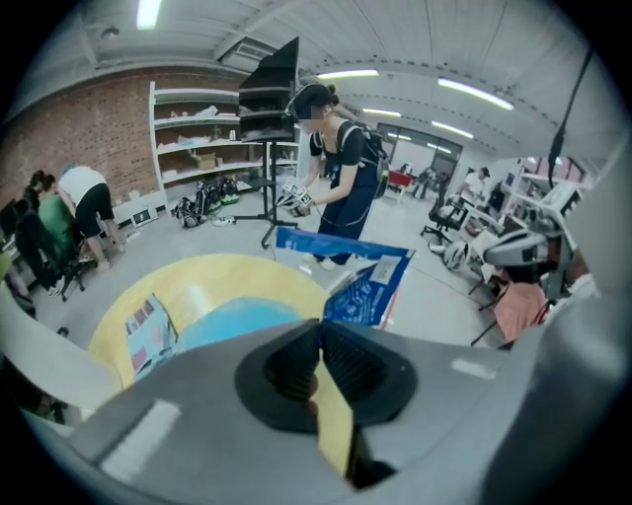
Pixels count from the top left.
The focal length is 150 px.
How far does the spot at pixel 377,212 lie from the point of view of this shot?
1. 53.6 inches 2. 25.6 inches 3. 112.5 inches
3.
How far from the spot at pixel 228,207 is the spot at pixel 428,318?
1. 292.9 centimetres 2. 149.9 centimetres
1.
